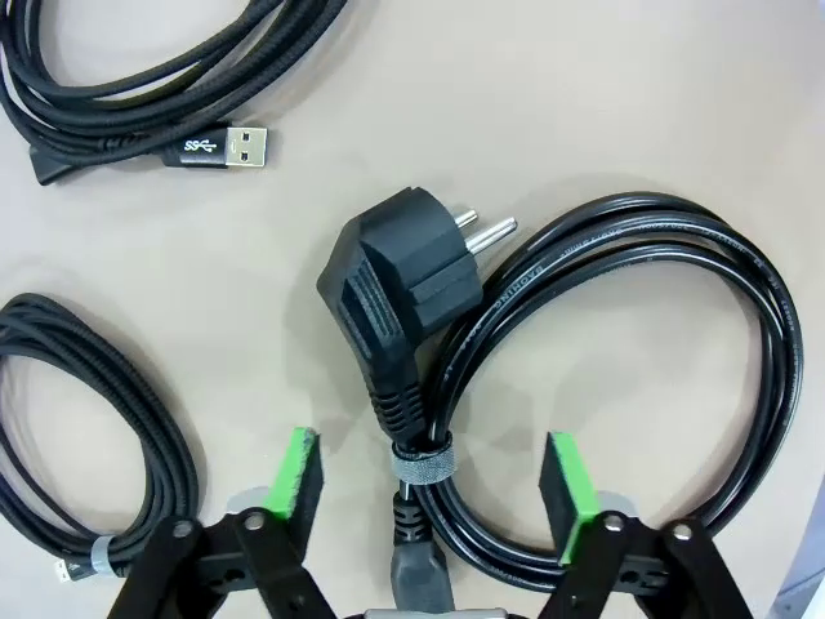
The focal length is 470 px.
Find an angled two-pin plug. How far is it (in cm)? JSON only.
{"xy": [388, 290], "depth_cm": 11.5}
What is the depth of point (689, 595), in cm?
7.1
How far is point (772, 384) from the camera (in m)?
0.147
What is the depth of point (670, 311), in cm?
14.5
